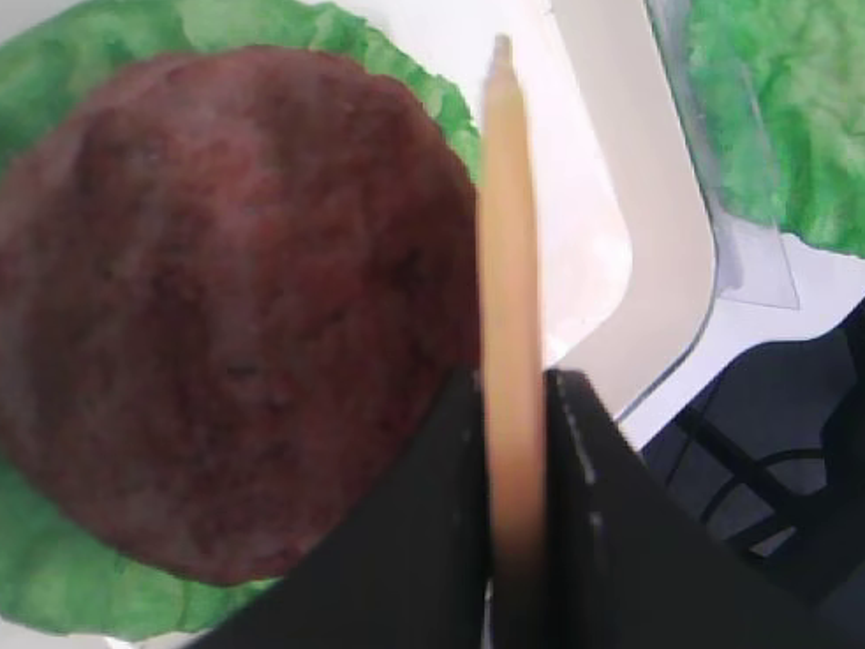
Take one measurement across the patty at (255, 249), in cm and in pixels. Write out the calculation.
True span ≈ 8.4 cm
Edges: (43, 491), (402, 84)
Apparent span = √((402 - 43)² + (491 - 84)²) = 543 px
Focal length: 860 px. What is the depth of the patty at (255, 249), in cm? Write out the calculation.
Depth = focal length · true span / apparent span = 860 · 8.4 / 543 = 13.3 cm
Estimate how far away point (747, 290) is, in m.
0.268
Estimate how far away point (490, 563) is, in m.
0.093
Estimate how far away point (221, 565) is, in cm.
14.1
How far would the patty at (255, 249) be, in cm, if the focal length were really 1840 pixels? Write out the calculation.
Depth = focal length · true span / apparent span = 1840 · 8.4 / 543 = 28.5 cm
